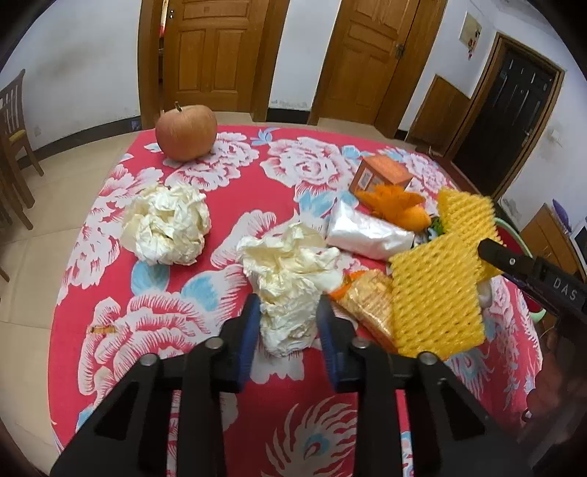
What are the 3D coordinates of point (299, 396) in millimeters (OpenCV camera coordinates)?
(5, 89, 108)

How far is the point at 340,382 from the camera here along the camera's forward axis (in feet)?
0.211

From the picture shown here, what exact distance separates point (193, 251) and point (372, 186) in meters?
0.173

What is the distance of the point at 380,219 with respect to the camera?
18.5cm

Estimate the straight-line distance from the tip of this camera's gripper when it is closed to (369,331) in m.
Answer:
0.061

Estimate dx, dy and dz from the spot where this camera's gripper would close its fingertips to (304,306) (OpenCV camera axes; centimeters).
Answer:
(0.7, -0.1, -1.4)

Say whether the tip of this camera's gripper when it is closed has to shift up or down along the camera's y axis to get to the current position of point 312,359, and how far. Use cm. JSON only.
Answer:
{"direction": "down", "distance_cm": 3.6}

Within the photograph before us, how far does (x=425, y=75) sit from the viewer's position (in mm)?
1401

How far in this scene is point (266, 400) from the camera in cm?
10.4

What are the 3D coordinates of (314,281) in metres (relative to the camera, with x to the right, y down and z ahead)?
(0.013, 0.021, 0.120)

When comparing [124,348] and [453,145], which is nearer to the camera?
[124,348]

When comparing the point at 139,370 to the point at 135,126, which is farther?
the point at 135,126

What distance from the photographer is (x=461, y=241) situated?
130 mm

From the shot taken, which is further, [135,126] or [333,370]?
[135,126]

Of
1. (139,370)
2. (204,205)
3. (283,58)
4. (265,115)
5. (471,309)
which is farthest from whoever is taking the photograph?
(265,115)

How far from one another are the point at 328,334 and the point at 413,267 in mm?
84

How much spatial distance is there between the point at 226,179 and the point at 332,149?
16.5 centimetres

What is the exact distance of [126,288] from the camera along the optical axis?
12.5 cm

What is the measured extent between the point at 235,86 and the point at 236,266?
185.9 centimetres

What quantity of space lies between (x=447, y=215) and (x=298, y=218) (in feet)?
0.425

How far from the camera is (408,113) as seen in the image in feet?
5.825

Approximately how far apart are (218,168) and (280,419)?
9.06 inches

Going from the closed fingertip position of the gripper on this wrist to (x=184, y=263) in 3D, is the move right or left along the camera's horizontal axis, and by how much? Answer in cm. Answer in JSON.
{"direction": "left", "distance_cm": 6.9}

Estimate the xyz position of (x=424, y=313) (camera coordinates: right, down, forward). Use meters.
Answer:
(0.078, 0.041, 0.110)

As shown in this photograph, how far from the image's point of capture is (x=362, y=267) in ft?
0.581

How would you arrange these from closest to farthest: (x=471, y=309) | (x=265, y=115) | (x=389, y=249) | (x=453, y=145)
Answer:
1. (x=471, y=309)
2. (x=389, y=249)
3. (x=265, y=115)
4. (x=453, y=145)

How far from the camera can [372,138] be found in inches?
71.98
